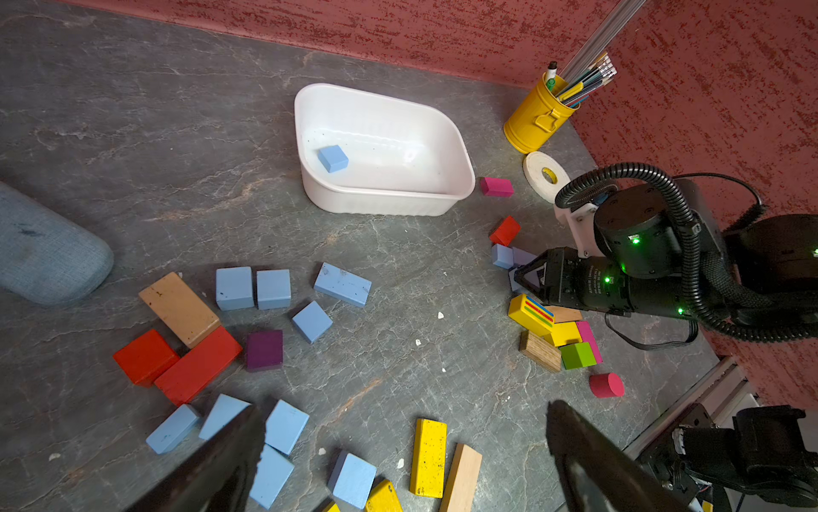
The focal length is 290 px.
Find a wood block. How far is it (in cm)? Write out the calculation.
Pixel: (171, 299)
Edge pixels: (155, 282), (206, 336)
Size in pixels = √((206 − 155)² + (336 − 282)²) = 74 px
Real size ≈ 6.2 cm
Depth = focal length × real size ÷ size in pixels = 290 × 6.2 ÷ 74 = 24.3 cm
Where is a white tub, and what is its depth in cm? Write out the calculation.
Pixel: (407, 175)
Edge pixels: (382, 213), (386, 96)
Size in pixels = √((386 − 382)² + (213 − 96)²) = 117 px
Real size ≈ 16.7 cm
Depth = focal length × real size ÷ size in pixels = 290 × 16.7 ÷ 117 = 41.4 cm
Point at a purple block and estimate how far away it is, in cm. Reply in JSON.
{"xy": [265, 344], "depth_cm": 26.1}
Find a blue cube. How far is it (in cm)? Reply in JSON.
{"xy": [271, 280], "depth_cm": 28.6}
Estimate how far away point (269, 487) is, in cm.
22.1
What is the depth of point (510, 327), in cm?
41.3
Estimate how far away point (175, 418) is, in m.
0.216
